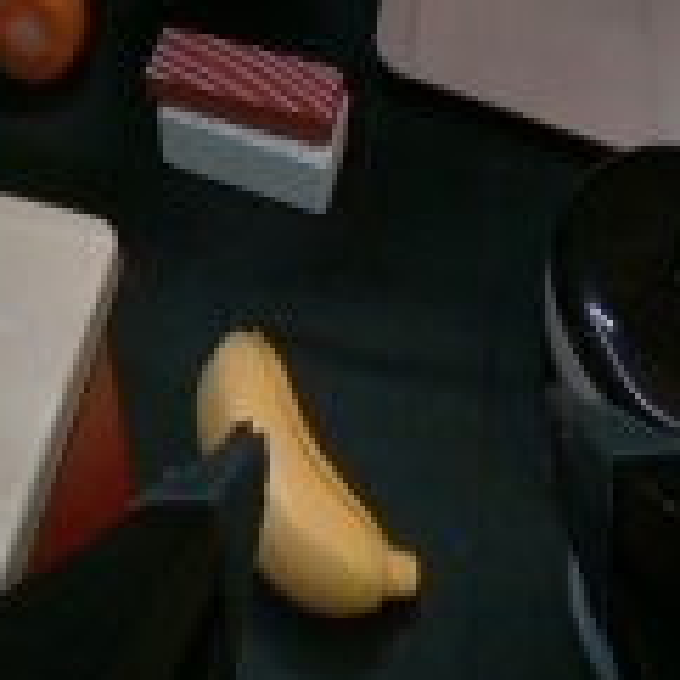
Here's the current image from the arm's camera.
Operator: Of point (98, 458) and the banana seen at (311, 474), which lies nearer to the camera?
Robot: Point (98, 458).
Operator: Point (306, 81) from the striped red block seen at (250, 109), distance? Use centimetres.
Robot: 2.5 centimetres.
Operator: How far would I have to move to get from the banana seen at (311, 474) to the pink plate seen at (620, 25) in a straight line? Use centimetres.
Robot: 29.0 centimetres.
Operator: How far is the pink plate seen at (620, 25) from where the picture was taken? Use centimetres.
Robot: 46.5 centimetres.
Operator: How far apart are point (356, 283) and point (418, 654) in real space, point to point? Use centimetres.
Robot: 12.4 centimetres.
Operator: the striped red block seen at (250, 109) or point (418, 654) nearer to camera
Robot: Point (418, 654).
Operator: For point (14, 87) and point (407, 632), whose distance to the camera is larger?
Robot: Point (14, 87).
Operator: how far away is point (396, 2) from the camera in this shot
Use centimetres.
Robot: 44.7 centimetres.
